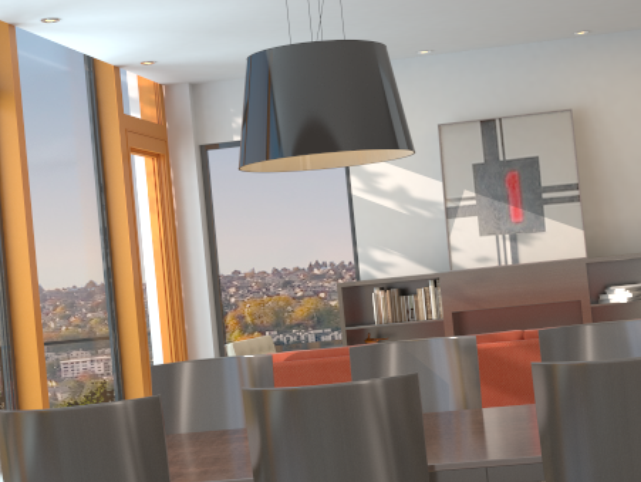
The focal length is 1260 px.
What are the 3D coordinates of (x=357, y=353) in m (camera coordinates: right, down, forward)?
(0.14, 0.42, 4.68)

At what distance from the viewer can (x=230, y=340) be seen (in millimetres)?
11911

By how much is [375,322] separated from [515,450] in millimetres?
7456

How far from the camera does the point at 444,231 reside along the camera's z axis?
1144 cm

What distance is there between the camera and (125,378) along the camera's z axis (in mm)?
10514

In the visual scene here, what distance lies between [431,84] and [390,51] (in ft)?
1.95

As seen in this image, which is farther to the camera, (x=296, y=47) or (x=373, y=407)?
(x=296, y=47)

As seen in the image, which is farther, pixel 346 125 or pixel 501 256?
pixel 501 256

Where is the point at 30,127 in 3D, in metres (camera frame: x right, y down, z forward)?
(-2.10, -0.83, 9.31)

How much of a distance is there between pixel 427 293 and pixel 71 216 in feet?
10.0

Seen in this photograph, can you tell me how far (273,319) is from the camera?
466 inches

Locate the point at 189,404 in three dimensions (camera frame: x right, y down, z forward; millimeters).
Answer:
(-496, 623, 4857)

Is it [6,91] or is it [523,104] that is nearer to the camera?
[6,91]

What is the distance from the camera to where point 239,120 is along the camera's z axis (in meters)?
11.8

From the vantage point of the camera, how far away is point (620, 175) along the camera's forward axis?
11.1m

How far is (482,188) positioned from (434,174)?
541 mm

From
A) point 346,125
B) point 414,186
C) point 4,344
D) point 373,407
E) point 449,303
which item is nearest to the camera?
point 373,407

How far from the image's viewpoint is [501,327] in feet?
35.0

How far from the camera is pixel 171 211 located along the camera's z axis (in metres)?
11.7

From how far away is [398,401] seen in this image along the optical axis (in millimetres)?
3222

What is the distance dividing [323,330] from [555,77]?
3.15 meters

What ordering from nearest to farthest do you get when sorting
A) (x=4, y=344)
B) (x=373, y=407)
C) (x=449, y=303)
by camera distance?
1. (x=373, y=407)
2. (x=4, y=344)
3. (x=449, y=303)

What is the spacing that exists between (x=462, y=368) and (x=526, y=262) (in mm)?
6429
